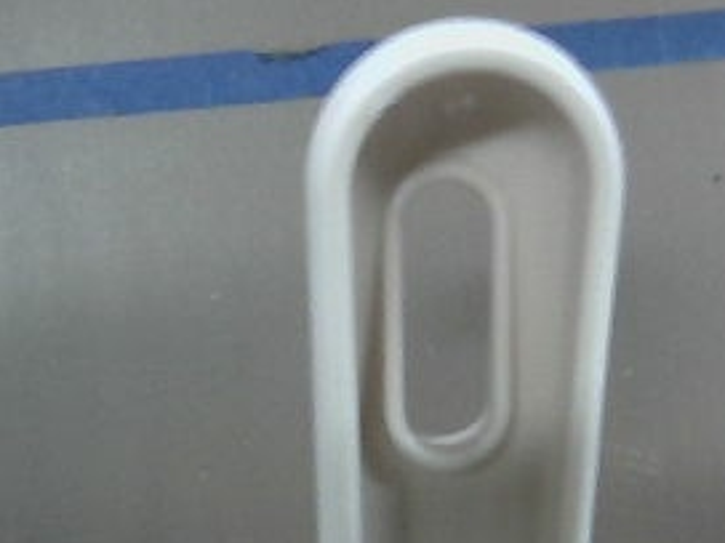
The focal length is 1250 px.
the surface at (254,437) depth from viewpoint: 0.240 m.
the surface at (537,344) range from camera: 0.142 m.
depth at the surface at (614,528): 0.246 m.
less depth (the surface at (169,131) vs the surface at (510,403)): The surface at (510,403).
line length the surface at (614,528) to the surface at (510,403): 0.110 m.
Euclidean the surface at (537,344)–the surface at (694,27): 0.132 m.
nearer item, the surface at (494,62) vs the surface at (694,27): The surface at (494,62).
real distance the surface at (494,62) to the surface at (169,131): 0.127 m.
